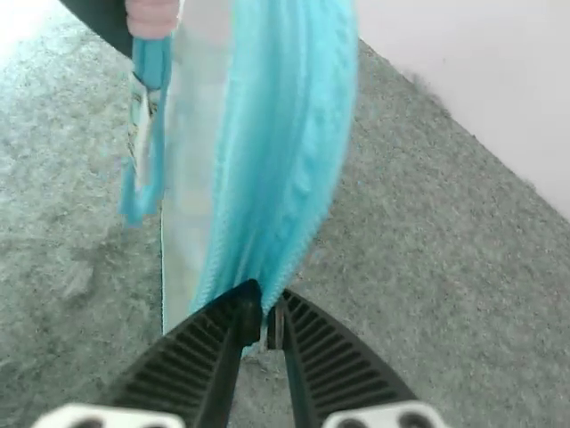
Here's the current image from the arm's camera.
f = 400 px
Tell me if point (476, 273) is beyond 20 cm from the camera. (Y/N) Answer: Y
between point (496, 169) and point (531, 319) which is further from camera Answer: Point (496, 169)
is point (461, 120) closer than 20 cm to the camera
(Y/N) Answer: N
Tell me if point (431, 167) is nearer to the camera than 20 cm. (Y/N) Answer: N
